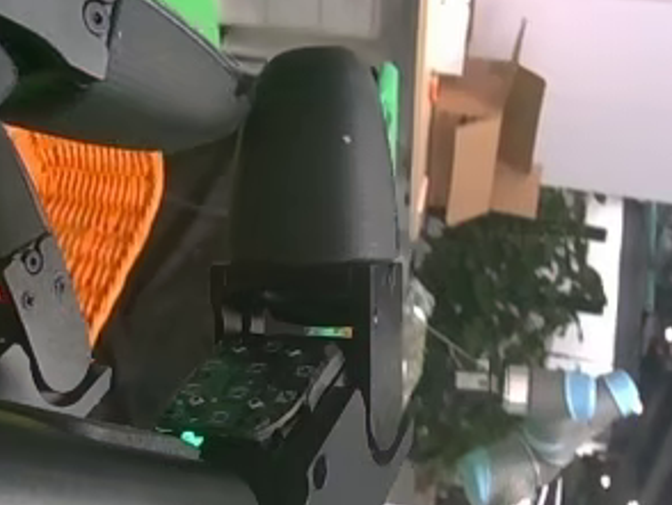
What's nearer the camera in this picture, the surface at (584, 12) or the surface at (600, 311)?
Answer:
the surface at (584, 12)
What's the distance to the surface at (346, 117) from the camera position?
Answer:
~15 cm
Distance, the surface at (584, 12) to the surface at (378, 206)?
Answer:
~252 cm
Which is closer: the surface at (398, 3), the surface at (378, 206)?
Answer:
the surface at (378, 206)
